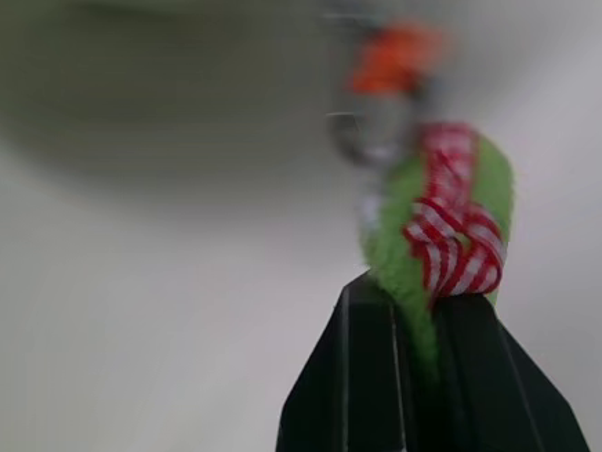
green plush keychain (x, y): (445,223)
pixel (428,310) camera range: 7.2 centimeters.
